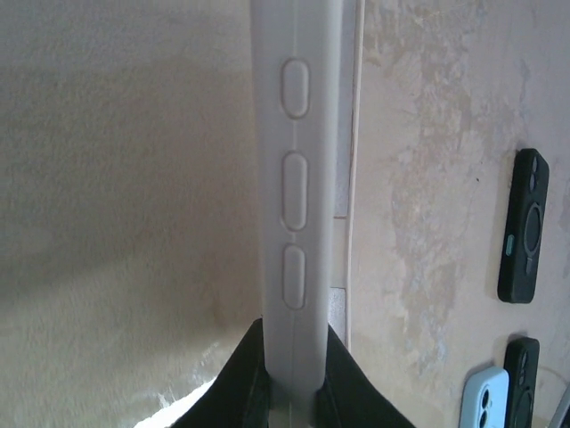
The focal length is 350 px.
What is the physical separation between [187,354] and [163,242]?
0.142ft

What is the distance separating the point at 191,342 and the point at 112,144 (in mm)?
75

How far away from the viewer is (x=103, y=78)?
0.105m

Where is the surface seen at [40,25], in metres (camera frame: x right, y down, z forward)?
(-0.067, -0.052, 0.094)

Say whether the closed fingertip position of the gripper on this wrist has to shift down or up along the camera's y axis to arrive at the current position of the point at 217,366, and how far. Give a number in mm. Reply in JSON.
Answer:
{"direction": "down", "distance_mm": 26}

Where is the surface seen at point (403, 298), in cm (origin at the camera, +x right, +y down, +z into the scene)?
(7.5, 5.3, 22.1)

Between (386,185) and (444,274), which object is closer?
(386,185)

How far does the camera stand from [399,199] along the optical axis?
21.1 centimetres

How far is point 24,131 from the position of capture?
0.307ft

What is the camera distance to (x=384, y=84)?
0.639 ft

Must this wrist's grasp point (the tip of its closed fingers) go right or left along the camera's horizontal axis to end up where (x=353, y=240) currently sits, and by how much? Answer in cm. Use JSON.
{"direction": "right", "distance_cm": 3.4}

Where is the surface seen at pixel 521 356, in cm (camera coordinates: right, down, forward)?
(23.8, 14.3, 34.8)

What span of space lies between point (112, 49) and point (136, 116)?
0.021 meters

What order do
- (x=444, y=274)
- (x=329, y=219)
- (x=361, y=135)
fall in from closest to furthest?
(x=329, y=219) → (x=361, y=135) → (x=444, y=274)

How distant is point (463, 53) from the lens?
254 millimetres

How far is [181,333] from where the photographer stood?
126mm

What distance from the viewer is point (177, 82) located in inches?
4.72

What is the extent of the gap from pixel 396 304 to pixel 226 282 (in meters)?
0.125

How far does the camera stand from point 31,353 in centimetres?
9.8

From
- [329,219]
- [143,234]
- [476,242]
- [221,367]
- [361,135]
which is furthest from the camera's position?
[476,242]

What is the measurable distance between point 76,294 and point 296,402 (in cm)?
7.7

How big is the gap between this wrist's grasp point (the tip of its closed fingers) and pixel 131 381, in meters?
0.061

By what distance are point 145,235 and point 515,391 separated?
15.59 inches

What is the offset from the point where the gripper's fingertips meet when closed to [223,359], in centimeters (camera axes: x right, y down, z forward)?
(-2.7, 2.4, 4.3)

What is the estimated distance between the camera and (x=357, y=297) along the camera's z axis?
7.52 inches

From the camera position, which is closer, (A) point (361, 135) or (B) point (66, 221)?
(B) point (66, 221)

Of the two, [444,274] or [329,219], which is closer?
[329,219]
